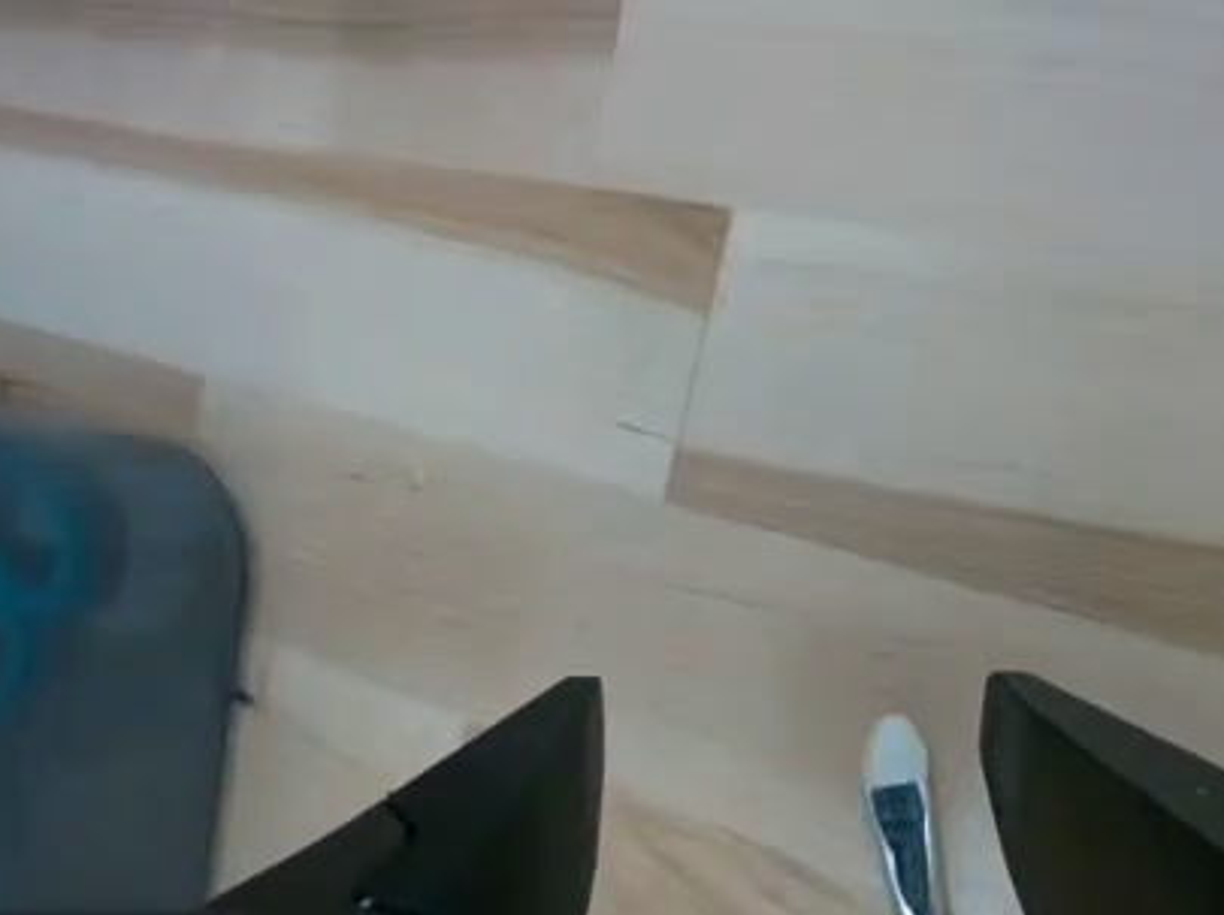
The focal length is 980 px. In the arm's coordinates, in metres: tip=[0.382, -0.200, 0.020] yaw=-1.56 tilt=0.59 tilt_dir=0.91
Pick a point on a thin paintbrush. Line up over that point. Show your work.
Thin paintbrush: at (908, 877)
Spot straight below the gripper: (890, 692)
Gap right in the image ≈ 0.003 m
Gap up in the image ≈ -0.025 m
Image right, in the arm's axes = (cos(yaw), sin(yaw)) = (cos(-1.56), sin(-1.56)) = (0.011, -1.000)
Image up, in the arm's axes = (-sin(yaw), cos(yaw)) = (1.000, 0.011)
Move = gap right * image right + gap up * image up = 0.003 * (0.011, -1.000) + (-0.025) * (1.000, 0.011) = (-0.025, -0.003) m
Target = tip + move = (0.382, -0.200) + (-0.025, -0.003) = (0.357, -0.203) m
Distance to move = sqrt((-0.025)^2 + (-0.003)^2) = 0.025 m
Lined up to begin with (within 0.02 m)? 0.025 >= 0.02, so no
